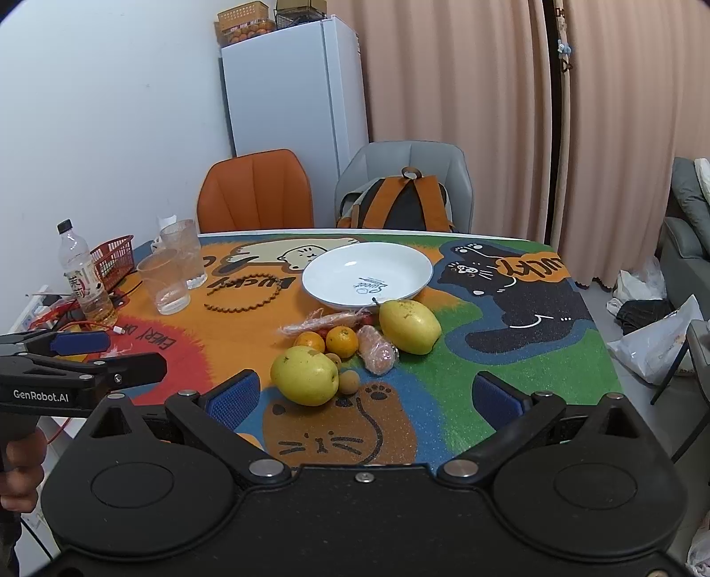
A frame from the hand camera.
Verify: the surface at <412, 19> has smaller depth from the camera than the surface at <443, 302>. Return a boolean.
false
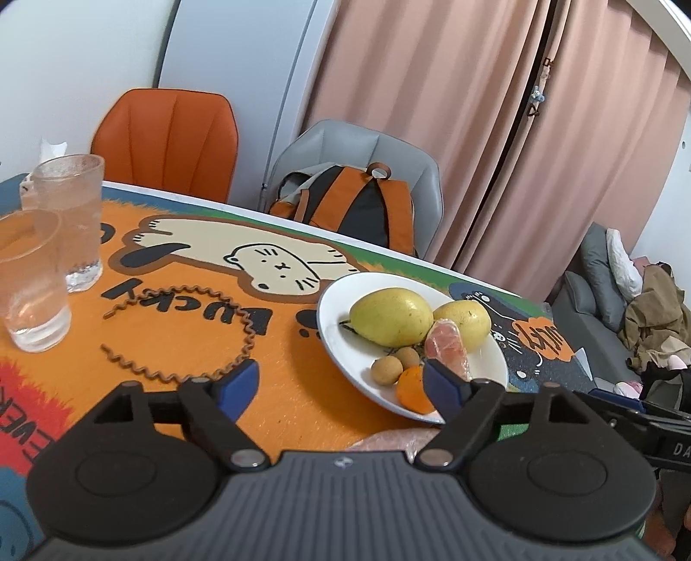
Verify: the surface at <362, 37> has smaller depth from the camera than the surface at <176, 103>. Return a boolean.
false
